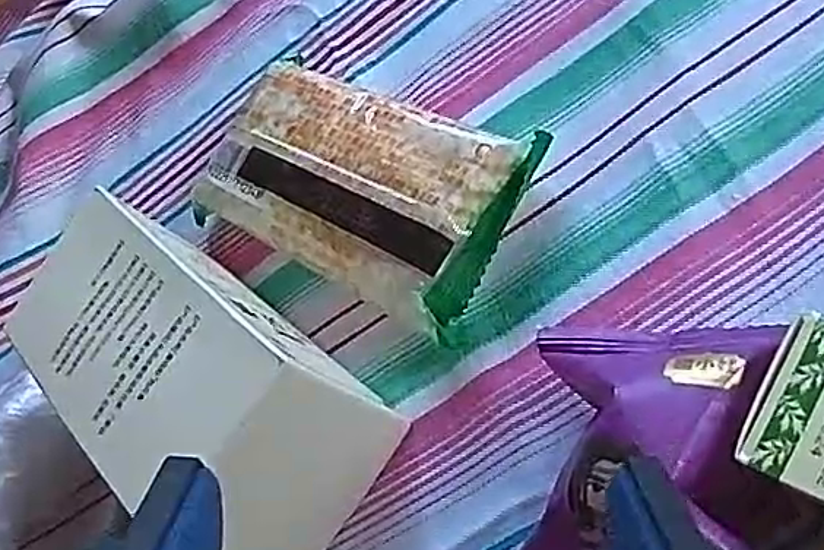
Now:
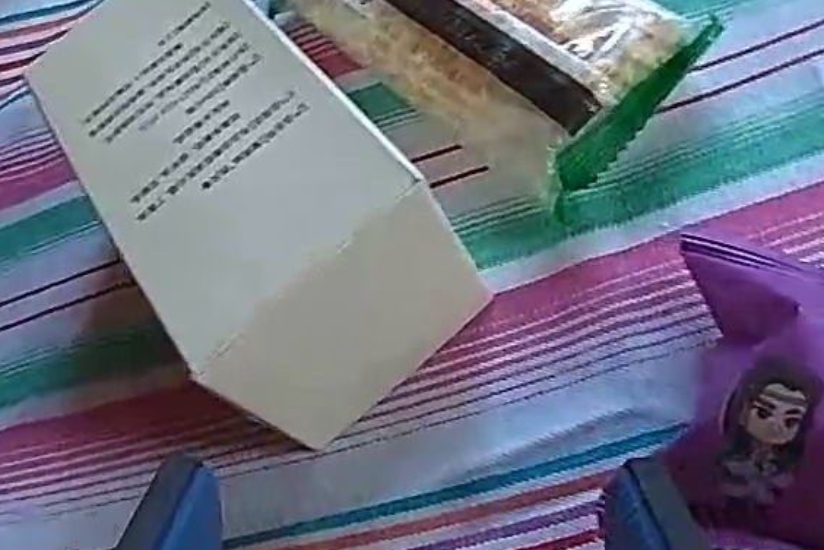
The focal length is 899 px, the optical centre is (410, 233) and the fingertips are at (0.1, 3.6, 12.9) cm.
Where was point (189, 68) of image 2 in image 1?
[115, 301]
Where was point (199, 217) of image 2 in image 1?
[139, 425]
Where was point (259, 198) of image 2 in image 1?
[178, 400]
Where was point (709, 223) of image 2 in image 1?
[572, 317]
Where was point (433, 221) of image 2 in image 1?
[321, 383]
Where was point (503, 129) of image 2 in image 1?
[383, 282]
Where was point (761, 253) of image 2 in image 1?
[611, 337]
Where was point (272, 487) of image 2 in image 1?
out of view
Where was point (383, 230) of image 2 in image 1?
[275, 402]
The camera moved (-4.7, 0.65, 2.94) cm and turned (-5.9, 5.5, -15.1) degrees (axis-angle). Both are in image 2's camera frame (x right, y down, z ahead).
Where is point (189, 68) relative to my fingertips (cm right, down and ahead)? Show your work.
Match in image 1: (115, 301)
Lens distortion: small
Without the rotation = (115, 301) rotated by (5.9, -5.5, 15.1) degrees = (21, 116)
Parallax in x = 21 - 189 = -168 px
Pixels from centre = 21 - 410 = -389 px
Depth = (focal length · move right - pixels from centre · move ahead) / parallax = (899 · (-4.7) - (-389) · 2.94) / (-168) = (-4225.3 - (-1143.66)) / (-168) = -3081.64 / (-168) = 18.3 cm
Right of the camera ≈ -4.7 cm
Down from the camera ≈ -3.5 cm
From the fingertips = (right, down, depth) - fingertips = (-4.7, -3.5, 18.3) - (0.1, 3.6, 12.9) = (-4.8, -7.1, 5.4) cm
Is that point where the fingertips would close? no
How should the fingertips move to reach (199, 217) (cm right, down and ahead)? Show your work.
Match in image 1: (139, 425)
Lens distortion: too large to triangulate
Estimated depth ≈ 15.6 cm
Right of the camera = (x - centre x) · depth / focal length = (199 - 410) · 15.6 / 899 = -3.7 cm
Down from the camera = (y - centre y) · depth / focal length = (217 - 233) · 15.6 / 899 = -0.3 cm
From the fingertips = (right, down, depth) - fingertips = (-3.7, -0.3, 15.6) - (0.1, 3.6, 12.9) = (-3.8, -3.9, 2.7) cm
Is that point where the fingertips would close? no
